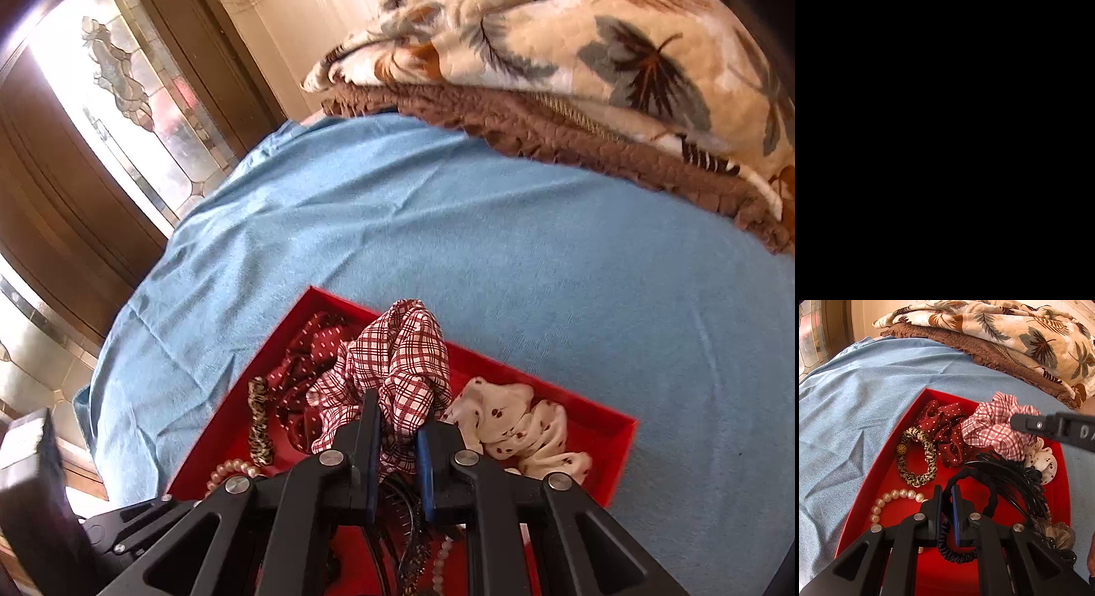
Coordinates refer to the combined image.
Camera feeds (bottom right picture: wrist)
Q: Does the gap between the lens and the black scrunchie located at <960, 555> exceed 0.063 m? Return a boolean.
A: True
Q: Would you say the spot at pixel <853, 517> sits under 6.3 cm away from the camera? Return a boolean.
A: False
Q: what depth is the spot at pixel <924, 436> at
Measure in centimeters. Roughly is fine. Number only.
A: 13
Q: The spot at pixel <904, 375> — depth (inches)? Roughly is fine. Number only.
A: 10
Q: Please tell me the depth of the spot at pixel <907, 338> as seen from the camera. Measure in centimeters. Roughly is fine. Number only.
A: 35
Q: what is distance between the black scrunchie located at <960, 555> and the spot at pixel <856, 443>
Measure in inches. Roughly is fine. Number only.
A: 7
